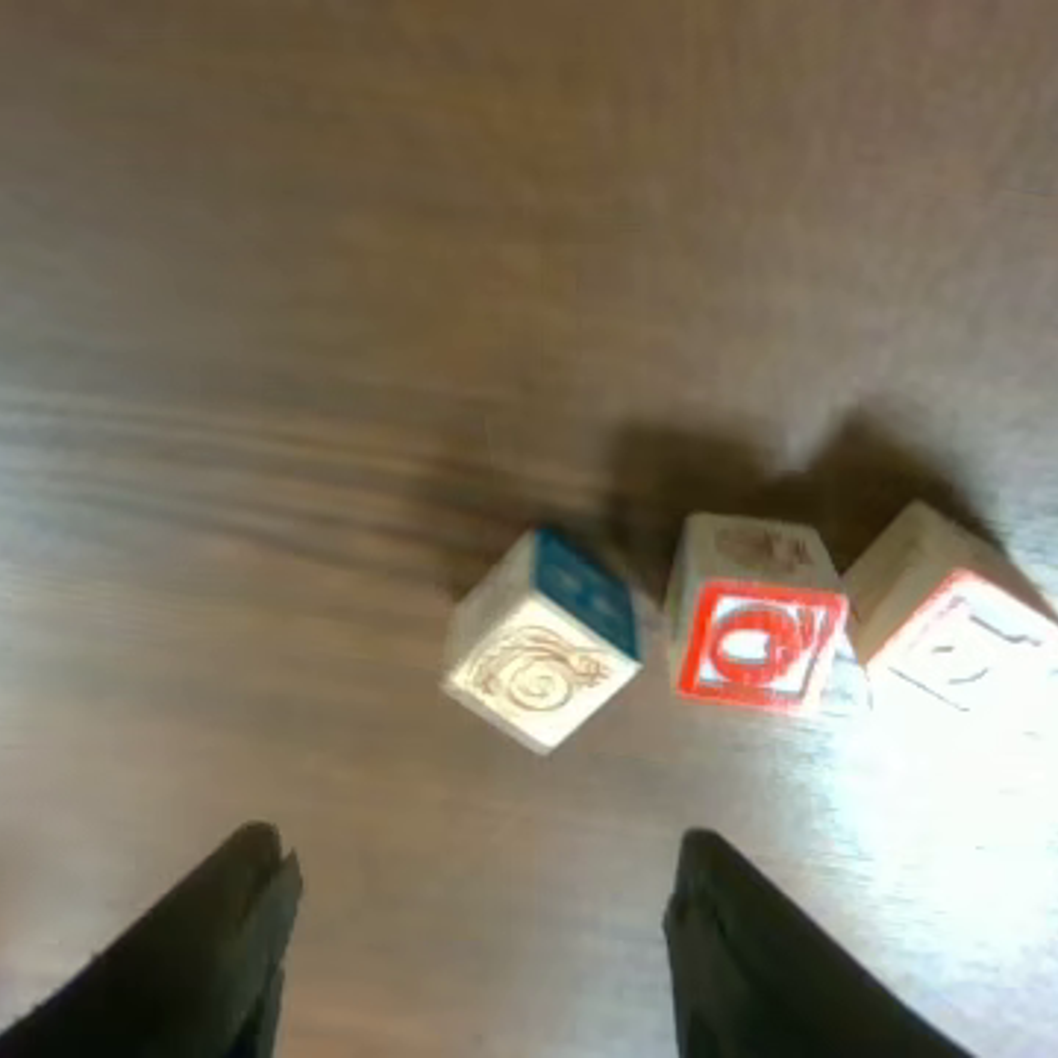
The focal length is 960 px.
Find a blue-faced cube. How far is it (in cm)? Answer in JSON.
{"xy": [545, 630], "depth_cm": 20.8}
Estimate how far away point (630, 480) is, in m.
0.224
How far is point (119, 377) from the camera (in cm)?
22.8
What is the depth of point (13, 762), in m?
0.285
